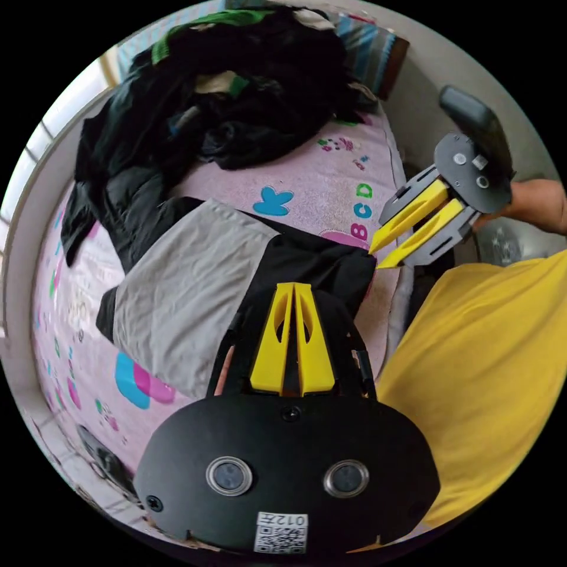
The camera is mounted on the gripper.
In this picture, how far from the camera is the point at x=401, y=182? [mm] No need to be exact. 374
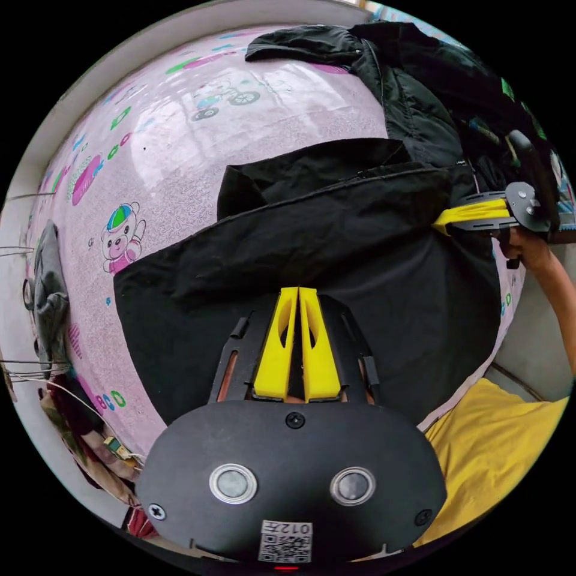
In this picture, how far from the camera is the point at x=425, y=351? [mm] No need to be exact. 171
